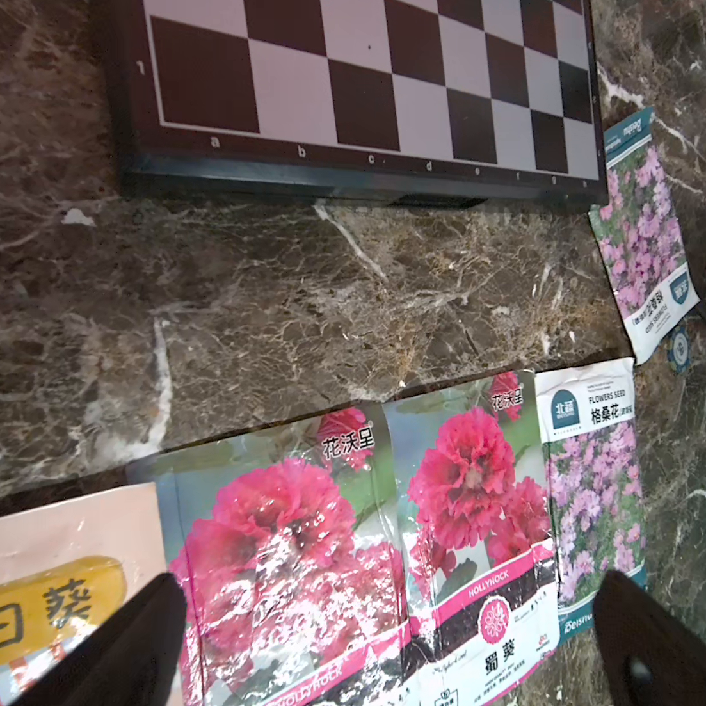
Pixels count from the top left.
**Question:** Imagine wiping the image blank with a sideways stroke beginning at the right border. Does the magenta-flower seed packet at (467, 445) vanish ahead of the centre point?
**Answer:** yes

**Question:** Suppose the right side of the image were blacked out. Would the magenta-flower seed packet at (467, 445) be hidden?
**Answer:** yes

